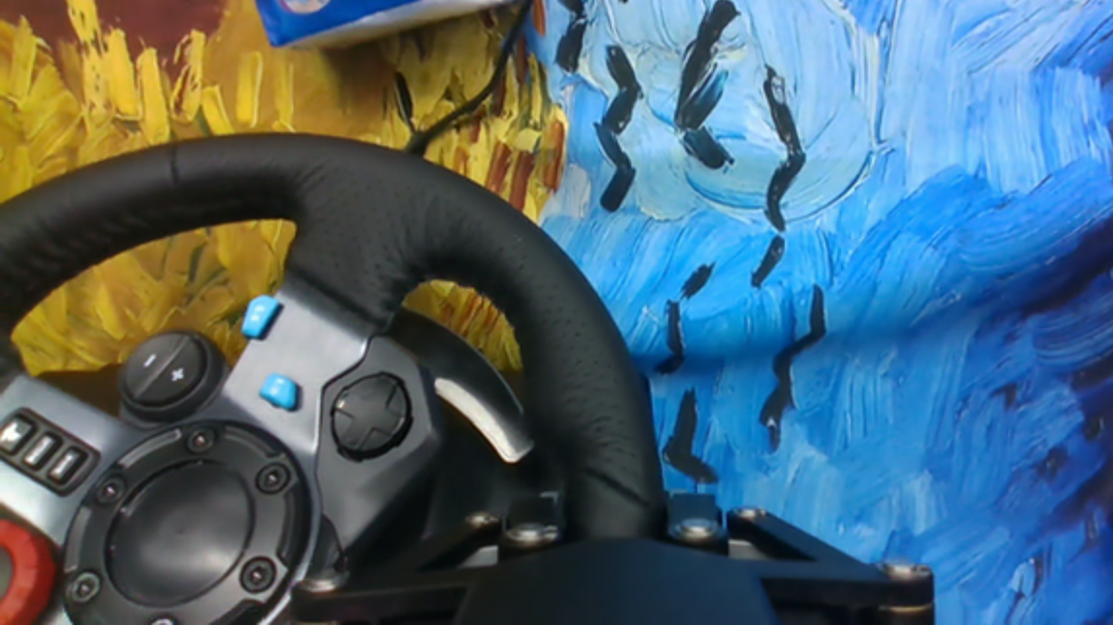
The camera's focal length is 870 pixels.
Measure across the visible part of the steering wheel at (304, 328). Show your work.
Physical size ≈ 13.7 cm
Opposite edges: (272, 136), (342, 555)
Size in the image = √((342 − 272)² + (555 − 136)²) = 425 px
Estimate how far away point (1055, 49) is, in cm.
36.1
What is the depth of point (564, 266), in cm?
28.6
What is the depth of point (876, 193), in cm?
38.0
